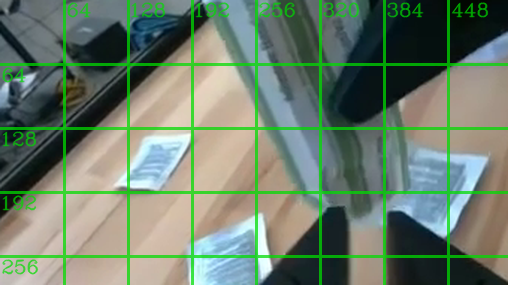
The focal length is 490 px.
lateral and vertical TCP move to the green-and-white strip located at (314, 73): 0.013 m left and 0.029 m up
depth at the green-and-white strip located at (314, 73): 0.128 m
